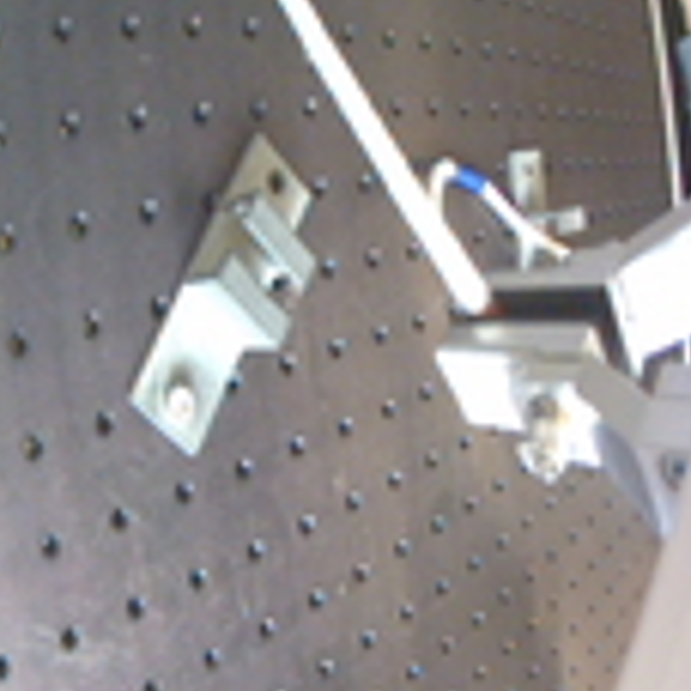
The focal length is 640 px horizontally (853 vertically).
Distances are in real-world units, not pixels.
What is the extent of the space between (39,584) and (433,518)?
186 millimetres

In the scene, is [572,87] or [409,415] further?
[572,87]

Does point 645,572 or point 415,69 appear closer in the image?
point 415,69

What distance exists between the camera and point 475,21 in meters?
0.323

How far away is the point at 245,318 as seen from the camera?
205 mm

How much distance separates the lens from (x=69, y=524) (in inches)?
7.52

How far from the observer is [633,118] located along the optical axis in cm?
44.9

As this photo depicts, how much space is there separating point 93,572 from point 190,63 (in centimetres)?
13.8

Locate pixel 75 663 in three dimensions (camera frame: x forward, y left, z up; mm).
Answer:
(191, 90, -80)

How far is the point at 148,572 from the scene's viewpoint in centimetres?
20.9

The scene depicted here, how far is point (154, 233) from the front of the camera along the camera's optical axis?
211mm

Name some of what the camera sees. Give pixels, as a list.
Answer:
- cable (354,112)

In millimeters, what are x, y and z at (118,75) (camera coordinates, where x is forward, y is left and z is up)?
(200, 77, 69)

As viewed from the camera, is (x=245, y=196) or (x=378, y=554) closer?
(x=245, y=196)

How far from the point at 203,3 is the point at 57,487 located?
5.51 inches

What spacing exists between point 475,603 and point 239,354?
17.4 centimetres

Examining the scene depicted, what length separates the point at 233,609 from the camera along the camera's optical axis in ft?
0.755

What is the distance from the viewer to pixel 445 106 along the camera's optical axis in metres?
0.306
